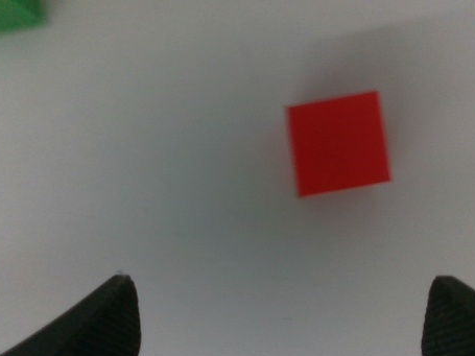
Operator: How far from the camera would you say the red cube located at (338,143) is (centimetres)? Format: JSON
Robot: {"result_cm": 24.2}
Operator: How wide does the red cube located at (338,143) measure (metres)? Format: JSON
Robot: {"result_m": 0.047}
